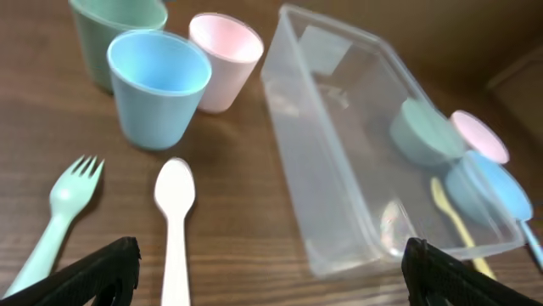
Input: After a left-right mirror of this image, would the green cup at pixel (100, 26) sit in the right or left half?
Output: Right
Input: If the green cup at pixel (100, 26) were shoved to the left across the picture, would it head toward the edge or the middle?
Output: The edge
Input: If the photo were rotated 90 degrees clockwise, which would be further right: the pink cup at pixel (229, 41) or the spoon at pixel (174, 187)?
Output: The pink cup
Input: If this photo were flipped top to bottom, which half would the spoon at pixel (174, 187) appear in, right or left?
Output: Left
